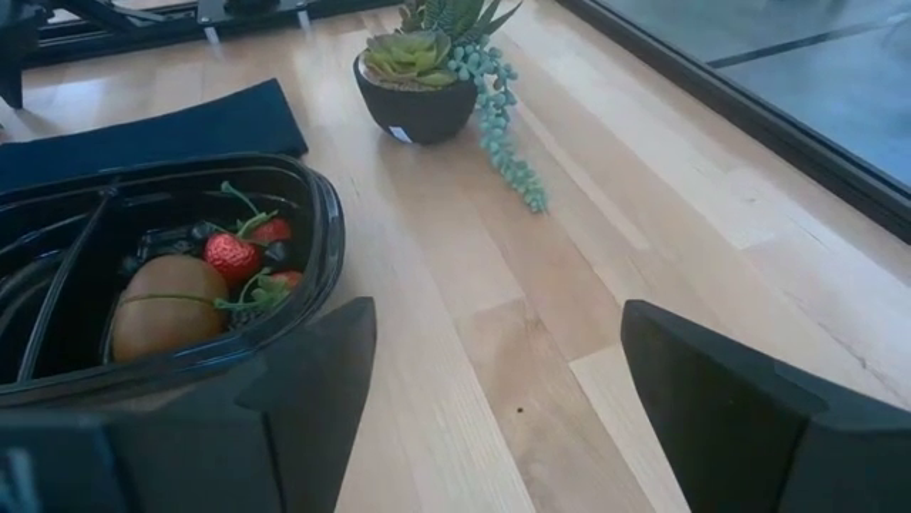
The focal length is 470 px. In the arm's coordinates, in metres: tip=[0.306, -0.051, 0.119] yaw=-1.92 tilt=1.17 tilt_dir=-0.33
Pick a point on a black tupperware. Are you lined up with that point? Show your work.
Black tupperware: pixel (80, 223)
Where the gripper would land if lowered straight down: below the picture
Offset right in the picture ≈ -0.246 m
Offset up in the picture ≈ 0.152 m
Picture right, in the arm's axes = (cos(yaw), sin(yaw)) = (cos(-1.92), sin(-1.92)) = (-0.342, -0.940)
Picture up, in the arm's axes = (-sin(yaw), cos(yaw)) = (0.940, -0.342)
Move = offset right × picture right + offset up × picture up = -0.246 × (-0.342, -0.940) + 0.152 × (0.940, -0.342) = (0.227, 0.179) m
New position = tip + move = (0.306, -0.051) + (0.227, 0.179) = (0.533, 0.128) m
Length of the move = √(0.227² + 0.179²) = 0.289 m
Lined up (within 0.02 m)? 0.289 ≥ 0.02, so no
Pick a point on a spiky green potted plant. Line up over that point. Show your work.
Spiky green potted plant: pixel (470, 76)
Where the gripper would land if lowered straight down: below the picture
Offset right in the picture ≈ -0.002 m
Offset up in the picture ≈ 0.263 m
Picture right, in the arm's axes = (cos(yaw), sin(yaw)) = (cos(-1.92), sin(-1.92)) = (-0.342, -0.940)
Picture up, in the arm's axes = (-sin(yaw), cos(yaw)) = (0.940, -0.342)
Move = offset right × picture right + offset up × picture up = -0.002 × (-0.342, -0.940) + 0.263 × (0.940, -0.342) = (0.248, -0.088) m
New position = tip + move = (0.306, -0.051) + (0.248, -0.088) = (0.554, -0.139) m
Length of the move = √(0.248² + (-0.088)²) = 0.263 m
Lined up before moving (within 0.02 m)? 0.263 ≥ 0.02, so no
